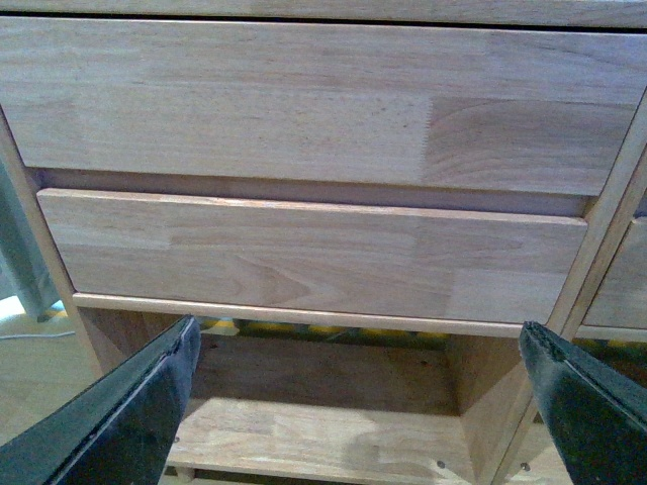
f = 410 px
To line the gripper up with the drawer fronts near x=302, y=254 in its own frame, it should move 29 millimeters left and 146 millimeters down.
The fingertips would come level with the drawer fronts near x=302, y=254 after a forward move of 283 millimeters.
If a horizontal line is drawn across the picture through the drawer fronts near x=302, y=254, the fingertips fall below it.
